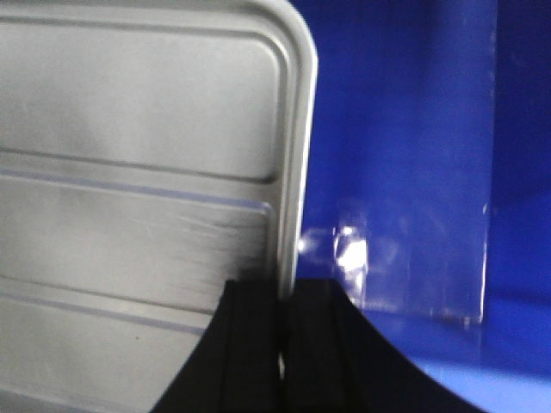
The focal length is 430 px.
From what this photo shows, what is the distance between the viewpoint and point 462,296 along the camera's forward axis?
0.316 metres

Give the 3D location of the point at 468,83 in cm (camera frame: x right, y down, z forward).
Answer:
(15.4, -8.7, 34.3)

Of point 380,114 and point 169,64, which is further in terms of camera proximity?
point 380,114

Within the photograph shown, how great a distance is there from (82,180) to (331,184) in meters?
0.230

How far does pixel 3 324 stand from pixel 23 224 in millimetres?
37

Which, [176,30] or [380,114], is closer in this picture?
[176,30]

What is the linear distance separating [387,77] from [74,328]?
29.6 cm

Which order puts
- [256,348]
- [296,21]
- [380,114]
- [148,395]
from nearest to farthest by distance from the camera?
[256,348] → [296,21] → [148,395] → [380,114]

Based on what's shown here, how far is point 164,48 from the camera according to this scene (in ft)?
0.379

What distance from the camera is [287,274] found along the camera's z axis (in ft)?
0.366

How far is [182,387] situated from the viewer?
7.1 cm

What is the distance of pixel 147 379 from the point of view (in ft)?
0.443

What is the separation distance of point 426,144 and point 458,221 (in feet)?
0.210

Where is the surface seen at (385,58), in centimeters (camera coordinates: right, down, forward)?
(8.9, -11.0, 34.9)

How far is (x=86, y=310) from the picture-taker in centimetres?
13.4

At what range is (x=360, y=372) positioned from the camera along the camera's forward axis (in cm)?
7.1

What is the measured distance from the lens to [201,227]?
123 mm

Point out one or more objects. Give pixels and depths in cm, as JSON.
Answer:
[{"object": "silver tray", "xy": [138, 172], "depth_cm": 12.3}, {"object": "blue box", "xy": [413, 172], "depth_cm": 33.2}]
